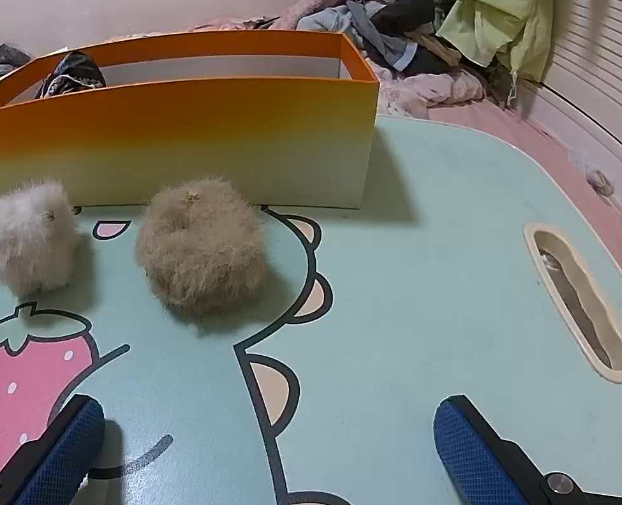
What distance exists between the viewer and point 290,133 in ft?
0.55

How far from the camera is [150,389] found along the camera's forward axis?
0.375 feet

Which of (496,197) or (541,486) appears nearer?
(541,486)

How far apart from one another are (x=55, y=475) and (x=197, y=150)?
0.471 feet

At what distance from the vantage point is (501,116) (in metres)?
0.87

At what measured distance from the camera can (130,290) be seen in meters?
0.15

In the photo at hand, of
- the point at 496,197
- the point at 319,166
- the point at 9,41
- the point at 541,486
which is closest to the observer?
the point at 541,486

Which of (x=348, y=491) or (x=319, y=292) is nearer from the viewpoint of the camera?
(x=348, y=491)

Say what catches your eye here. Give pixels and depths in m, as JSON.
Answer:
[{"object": "pale grey fluffy scrunchie", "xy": [30, 237], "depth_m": 0.115}, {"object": "cartoon-printed table", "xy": [429, 275], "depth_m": 0.167}, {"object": "dark scrunchie", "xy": [75, 74], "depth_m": 0.188}, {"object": "tan fluffy scrunchie", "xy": [203, 253], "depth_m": 0.127}, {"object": "orange box", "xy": [168, 148], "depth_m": 0.168}]

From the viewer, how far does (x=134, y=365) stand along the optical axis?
12.0 cm

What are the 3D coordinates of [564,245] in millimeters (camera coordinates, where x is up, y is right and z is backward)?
(7, 150, -197)

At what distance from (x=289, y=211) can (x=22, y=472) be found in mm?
160

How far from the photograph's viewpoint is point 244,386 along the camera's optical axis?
12.0cm

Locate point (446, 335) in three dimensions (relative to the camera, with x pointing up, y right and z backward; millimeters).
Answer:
(-31, 53, -142)

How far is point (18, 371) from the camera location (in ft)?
0.36

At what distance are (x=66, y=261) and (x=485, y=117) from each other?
3.062 ft

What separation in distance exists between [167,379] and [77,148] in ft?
0.40

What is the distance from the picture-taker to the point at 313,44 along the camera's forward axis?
0.25 metres
